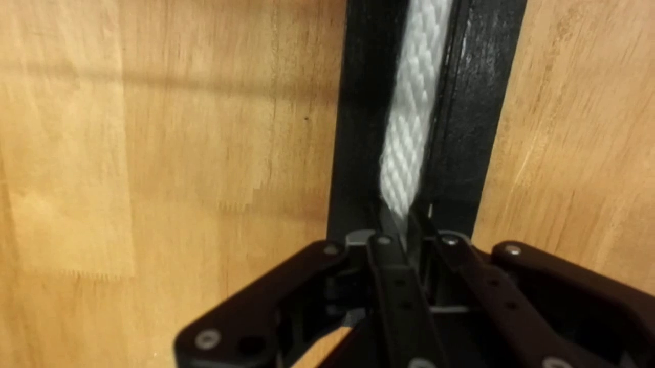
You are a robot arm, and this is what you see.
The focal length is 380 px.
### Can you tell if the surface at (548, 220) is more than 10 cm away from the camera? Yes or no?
yes

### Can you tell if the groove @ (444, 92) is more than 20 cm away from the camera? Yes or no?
no

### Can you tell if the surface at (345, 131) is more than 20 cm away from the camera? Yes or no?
no

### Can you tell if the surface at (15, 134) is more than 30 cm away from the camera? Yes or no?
no

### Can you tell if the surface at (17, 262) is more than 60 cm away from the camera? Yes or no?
no

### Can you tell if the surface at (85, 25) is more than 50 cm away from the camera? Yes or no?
no

